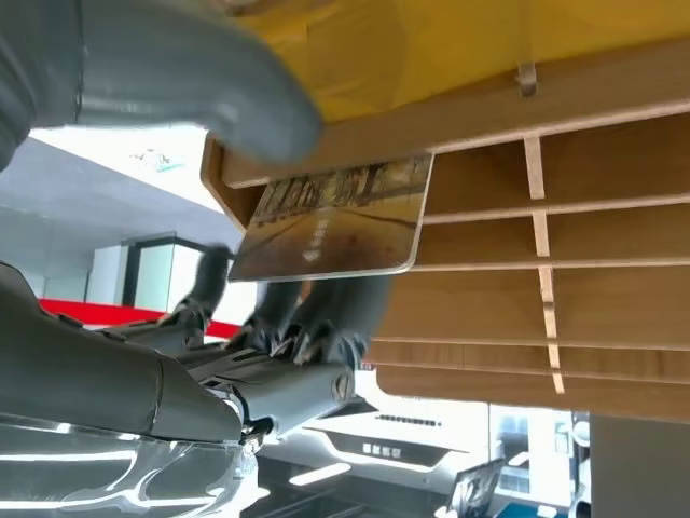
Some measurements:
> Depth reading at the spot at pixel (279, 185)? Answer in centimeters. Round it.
14
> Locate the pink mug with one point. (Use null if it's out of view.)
null
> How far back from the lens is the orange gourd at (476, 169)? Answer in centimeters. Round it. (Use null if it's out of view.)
null
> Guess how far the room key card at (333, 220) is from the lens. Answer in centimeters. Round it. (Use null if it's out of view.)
12
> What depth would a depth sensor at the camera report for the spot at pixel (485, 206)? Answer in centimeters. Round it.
14
